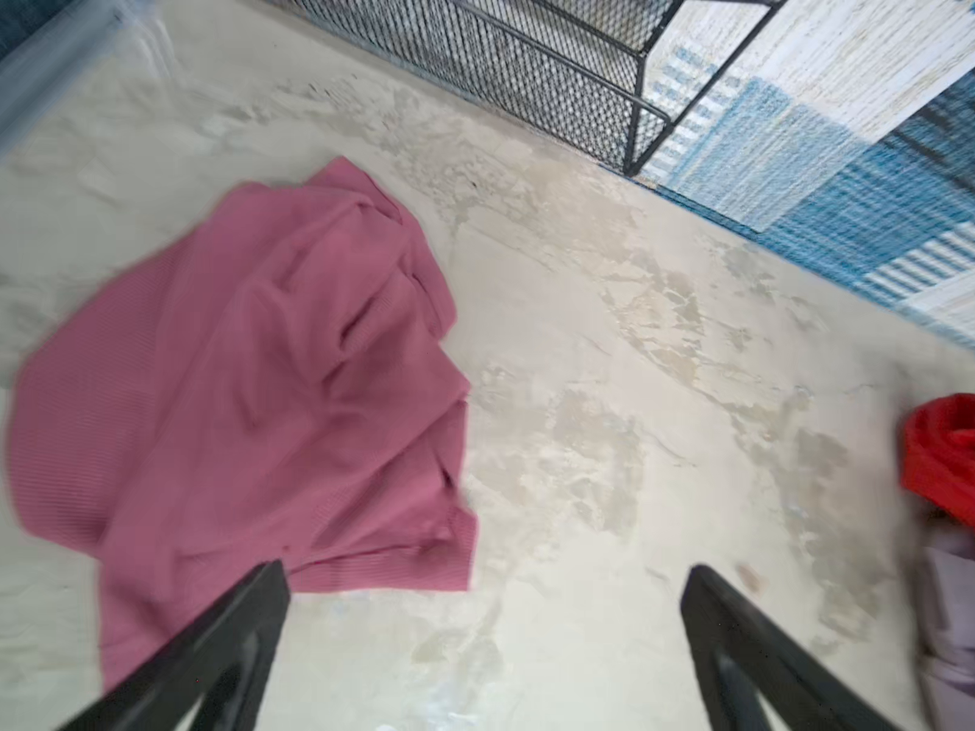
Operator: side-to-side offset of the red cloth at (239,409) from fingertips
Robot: Left 4.2 inches.
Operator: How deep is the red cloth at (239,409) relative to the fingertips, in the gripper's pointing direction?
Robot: Approx. 3.6 inches.
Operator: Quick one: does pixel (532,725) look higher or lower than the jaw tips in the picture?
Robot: Lower.
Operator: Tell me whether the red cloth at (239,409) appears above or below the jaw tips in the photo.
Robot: Above.
